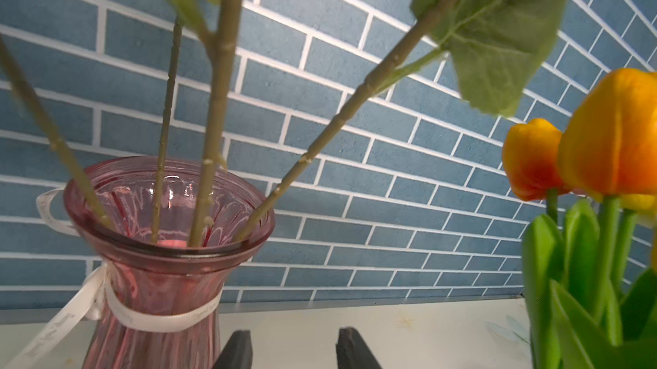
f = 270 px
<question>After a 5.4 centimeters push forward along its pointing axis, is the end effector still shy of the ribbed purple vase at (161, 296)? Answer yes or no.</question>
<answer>No</answer>
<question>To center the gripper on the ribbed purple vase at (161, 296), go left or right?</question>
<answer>left</answer>
